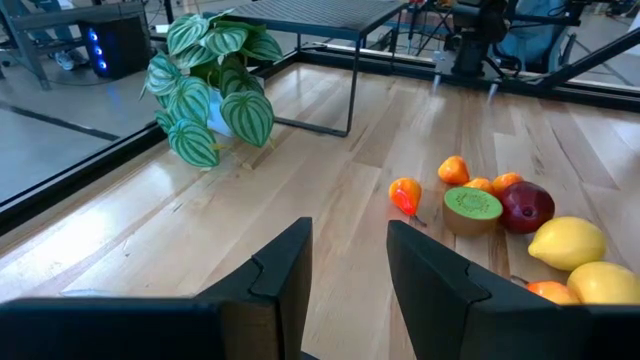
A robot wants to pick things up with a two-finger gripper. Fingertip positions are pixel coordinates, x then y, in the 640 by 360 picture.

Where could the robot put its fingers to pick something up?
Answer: [[427, 209], [504, 238]]

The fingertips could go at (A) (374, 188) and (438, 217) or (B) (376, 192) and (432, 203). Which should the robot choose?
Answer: B

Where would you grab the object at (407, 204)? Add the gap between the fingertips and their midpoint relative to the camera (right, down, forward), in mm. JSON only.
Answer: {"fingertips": [[381, 197], [426, 205]], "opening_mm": 45, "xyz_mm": [83, 19, 328]}

